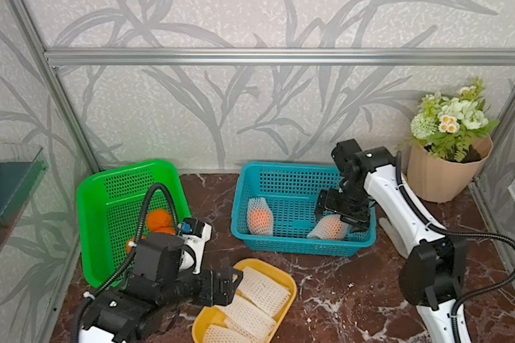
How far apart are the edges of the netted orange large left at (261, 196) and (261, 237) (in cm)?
12.0
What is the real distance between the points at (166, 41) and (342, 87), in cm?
45.8
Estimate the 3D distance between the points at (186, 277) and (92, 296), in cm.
14.6
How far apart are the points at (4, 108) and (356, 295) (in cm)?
89.3
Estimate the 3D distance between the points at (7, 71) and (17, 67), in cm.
3.6
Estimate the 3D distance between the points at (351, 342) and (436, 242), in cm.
34.6
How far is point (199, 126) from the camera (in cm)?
114.8
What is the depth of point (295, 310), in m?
0.94
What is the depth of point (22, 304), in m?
0.92
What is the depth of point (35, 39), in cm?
90.4
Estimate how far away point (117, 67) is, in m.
1.00
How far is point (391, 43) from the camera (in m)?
0.96
